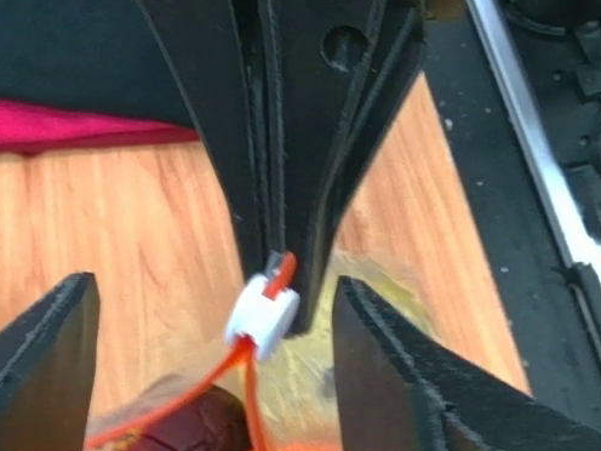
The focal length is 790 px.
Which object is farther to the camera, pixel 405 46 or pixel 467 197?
pixel 467 197

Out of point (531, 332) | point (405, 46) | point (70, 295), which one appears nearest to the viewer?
point (70, 295)

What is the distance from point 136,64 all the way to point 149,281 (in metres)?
0.129

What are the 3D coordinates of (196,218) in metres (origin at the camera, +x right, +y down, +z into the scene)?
(-0.063, -0.004, 0.463)

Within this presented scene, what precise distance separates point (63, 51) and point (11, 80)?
3.9 cm

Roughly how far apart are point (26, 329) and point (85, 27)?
396 mm

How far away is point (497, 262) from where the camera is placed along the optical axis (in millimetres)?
425

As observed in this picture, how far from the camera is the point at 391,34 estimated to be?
18.0 cm

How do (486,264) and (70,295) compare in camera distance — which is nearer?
(70,295)

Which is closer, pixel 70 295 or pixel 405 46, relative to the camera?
pixel 70 295

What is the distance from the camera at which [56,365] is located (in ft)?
0.360

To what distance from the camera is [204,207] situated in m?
0.465

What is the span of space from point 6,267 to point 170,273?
0.113 m

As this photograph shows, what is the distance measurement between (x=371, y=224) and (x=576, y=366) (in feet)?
0.406

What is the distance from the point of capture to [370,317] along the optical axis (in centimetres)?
12.5

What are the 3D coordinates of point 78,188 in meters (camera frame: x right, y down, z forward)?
(-0.142, -0.024, 0.489)

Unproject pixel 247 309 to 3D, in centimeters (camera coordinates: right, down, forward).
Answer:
(-1.1, 1.6, 15.4)

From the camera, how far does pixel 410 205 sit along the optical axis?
0.437 meters

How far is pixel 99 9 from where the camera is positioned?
47.3 cm

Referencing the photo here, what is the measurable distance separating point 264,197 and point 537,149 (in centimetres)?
29.5

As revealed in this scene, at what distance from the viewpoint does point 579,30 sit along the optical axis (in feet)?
1.411

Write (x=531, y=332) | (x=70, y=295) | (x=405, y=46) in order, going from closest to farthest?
(x=70, y=295), (x=405, y=46), (x=531, y=332)

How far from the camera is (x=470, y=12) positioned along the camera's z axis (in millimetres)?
476
